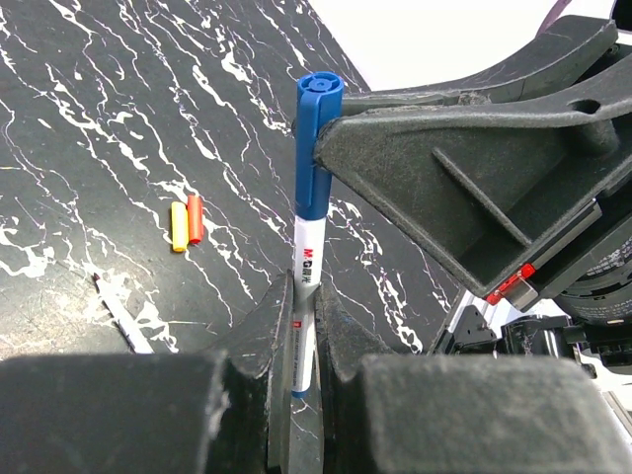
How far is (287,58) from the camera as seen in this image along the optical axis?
51.8 centimetres

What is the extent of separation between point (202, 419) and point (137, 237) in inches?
12.15

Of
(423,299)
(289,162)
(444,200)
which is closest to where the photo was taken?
(444,200)

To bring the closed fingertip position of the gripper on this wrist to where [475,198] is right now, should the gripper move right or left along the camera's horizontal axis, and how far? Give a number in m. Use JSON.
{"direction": "right", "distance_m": 0.054}

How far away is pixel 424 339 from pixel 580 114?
1.328ft

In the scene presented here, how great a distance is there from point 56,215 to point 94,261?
0.043 m

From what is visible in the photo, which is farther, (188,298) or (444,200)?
(188,298)

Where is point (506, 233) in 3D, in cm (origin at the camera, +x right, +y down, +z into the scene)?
(6.7, -0.2, 13.1)

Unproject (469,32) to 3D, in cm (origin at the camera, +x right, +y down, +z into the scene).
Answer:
(22.9, -29.5, 54.6)

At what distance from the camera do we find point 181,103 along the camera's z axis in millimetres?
387

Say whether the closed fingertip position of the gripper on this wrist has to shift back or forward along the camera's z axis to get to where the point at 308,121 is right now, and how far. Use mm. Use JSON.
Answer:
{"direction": "back", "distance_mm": 46}

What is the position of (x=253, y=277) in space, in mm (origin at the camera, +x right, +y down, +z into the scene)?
(-52, 36, 364)

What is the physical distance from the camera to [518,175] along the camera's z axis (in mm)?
128

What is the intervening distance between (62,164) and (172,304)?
13.8 centimetres

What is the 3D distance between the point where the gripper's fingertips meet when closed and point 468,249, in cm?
6.2

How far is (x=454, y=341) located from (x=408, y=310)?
82 mm

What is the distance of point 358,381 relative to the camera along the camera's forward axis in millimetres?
38

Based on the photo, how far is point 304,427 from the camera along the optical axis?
339 millimetres

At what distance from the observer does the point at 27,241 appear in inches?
10.47

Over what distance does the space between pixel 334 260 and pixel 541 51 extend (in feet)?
1.029

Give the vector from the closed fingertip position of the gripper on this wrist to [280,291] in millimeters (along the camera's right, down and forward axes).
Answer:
(-7, -2, -21)

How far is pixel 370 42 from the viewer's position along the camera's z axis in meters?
0.624

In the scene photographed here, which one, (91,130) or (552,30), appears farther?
(91,130)

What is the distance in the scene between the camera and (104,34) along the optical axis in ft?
1.190

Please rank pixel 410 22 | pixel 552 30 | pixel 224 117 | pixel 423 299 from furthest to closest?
pixel 410 22 > pixel 423 299 > pixel 224 117 > pixel 552 30

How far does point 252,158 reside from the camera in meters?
0.417

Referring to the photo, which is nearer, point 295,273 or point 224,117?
point 295,273
